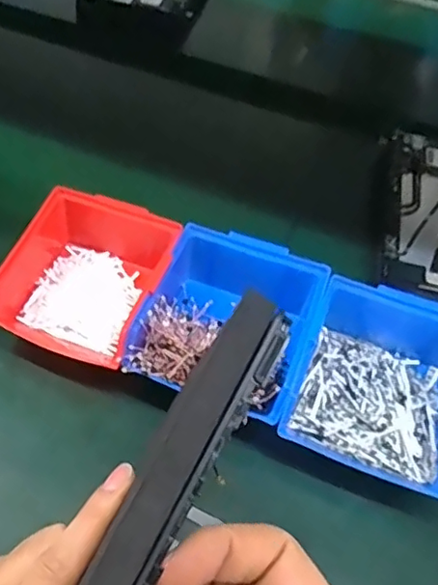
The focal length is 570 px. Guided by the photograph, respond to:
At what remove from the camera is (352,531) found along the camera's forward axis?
0.419 meters

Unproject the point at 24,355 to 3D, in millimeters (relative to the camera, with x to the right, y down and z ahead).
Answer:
(-165, 55, 457)

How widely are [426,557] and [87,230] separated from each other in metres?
0.381

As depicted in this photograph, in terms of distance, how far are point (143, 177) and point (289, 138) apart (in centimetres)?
33.1

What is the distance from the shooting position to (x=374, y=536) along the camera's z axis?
41.6 centimetres

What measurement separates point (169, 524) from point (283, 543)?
4.7cm

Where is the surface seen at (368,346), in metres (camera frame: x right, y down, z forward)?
(0.119, 0.048, 0.496)

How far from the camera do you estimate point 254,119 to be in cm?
95.7

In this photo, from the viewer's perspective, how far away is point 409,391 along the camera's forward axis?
1.512ft

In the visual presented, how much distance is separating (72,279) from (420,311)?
281 mm

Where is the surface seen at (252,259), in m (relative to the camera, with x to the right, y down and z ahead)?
(0.023, -0.025, 0.480)

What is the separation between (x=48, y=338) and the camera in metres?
0.448

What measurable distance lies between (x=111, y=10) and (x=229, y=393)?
77.9 centimetres

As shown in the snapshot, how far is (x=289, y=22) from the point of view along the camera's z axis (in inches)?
43.03

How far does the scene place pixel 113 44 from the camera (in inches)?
33.33

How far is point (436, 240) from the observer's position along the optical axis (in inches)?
22.65

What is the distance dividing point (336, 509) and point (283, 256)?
0.197 m

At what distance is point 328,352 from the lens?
0.479m
